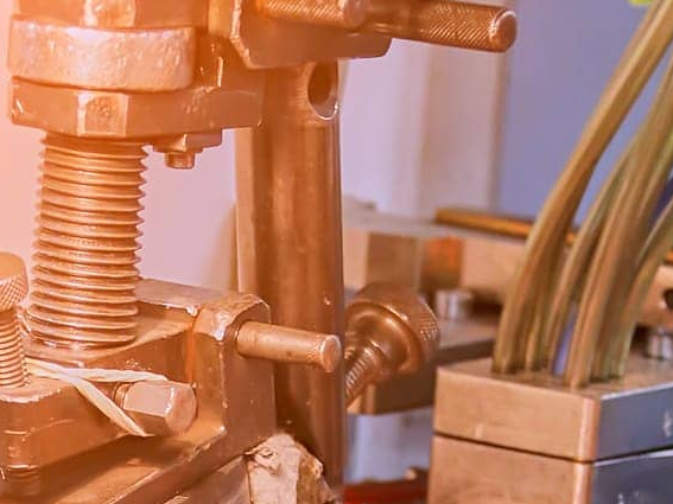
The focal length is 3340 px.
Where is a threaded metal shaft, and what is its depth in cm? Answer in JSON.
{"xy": [87, 246], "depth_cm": 95.5}
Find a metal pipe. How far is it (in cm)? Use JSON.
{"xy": [298, 237], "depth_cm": 103.2}
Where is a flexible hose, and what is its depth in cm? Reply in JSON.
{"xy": [596, 139], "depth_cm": 113.4}
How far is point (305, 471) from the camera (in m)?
1.004
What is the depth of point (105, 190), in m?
0.953
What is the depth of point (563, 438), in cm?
114.2
